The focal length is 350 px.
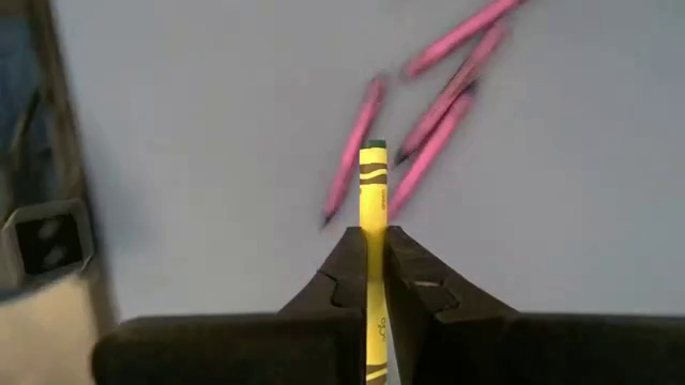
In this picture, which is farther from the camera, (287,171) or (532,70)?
(287,171)

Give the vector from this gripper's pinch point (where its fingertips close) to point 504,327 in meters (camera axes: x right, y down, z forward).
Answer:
(0.009, -0.002, -0.067)

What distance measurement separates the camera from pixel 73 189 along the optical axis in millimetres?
230

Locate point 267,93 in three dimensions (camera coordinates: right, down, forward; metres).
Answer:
(-0.045, -0.059, 0.210)

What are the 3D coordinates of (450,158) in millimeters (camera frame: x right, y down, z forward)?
(61, -19, 196)

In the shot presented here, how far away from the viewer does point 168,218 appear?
23.5 centimetres

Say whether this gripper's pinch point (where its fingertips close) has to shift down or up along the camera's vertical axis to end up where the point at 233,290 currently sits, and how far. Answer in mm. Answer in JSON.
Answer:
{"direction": "down", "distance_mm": 48}

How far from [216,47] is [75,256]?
0.16 m

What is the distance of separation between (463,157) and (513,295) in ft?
0.28

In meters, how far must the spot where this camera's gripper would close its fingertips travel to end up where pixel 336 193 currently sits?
0.10

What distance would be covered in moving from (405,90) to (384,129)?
25 millimetres

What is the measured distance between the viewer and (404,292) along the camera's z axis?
7.8 centimetres

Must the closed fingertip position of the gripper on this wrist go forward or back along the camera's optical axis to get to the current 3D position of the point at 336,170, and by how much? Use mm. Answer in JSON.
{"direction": "forward", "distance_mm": 100}

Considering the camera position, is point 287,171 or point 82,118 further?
point 82,118

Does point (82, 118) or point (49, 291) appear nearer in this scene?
point (82, 118)

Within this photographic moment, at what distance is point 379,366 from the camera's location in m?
0.10

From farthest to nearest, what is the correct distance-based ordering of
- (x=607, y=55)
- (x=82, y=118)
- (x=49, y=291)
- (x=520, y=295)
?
(x=49, y=291), (x=82, y=118), (x=520, y=295), (x=607, y=55)

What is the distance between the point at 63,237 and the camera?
0.22 meters

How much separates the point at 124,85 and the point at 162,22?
0.05 m

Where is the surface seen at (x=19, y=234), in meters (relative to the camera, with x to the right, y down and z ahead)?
(-0.182, 0.024, 0.194)

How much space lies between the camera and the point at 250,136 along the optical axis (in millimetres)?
216

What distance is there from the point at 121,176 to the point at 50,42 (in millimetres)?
100

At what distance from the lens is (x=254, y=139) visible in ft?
0.71

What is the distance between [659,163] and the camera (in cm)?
17.7

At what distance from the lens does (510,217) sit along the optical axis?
0.20 m

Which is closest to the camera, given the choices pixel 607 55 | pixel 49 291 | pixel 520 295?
pixel 607 55

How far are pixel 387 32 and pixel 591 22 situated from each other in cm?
10.3
